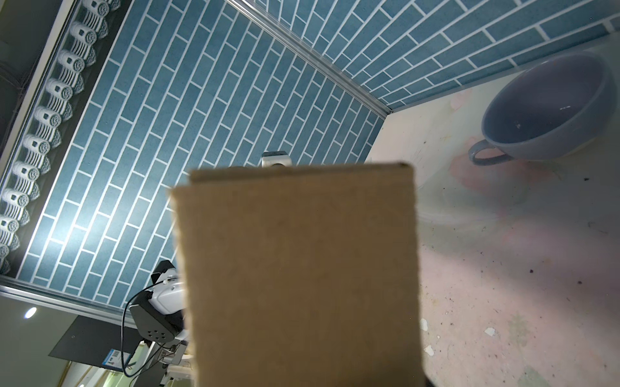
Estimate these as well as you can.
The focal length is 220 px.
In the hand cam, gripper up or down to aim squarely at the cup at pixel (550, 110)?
up

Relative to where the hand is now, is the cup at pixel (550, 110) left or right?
right

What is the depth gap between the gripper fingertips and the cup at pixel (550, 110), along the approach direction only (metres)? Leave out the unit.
0.269

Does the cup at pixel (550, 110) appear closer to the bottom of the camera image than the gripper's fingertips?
no

